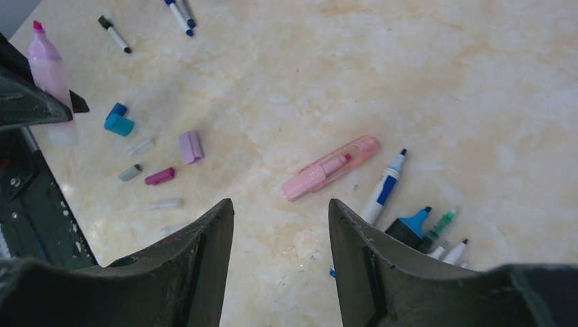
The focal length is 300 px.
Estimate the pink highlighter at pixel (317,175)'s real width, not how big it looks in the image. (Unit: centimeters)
2.7 centimeters.
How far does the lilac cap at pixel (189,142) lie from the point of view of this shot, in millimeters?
369 millimeters.
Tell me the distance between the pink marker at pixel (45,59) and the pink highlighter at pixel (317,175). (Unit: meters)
0.249 meters.
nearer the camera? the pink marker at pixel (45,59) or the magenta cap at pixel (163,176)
The pink marker.
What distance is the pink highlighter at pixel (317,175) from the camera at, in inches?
11.9 inches.
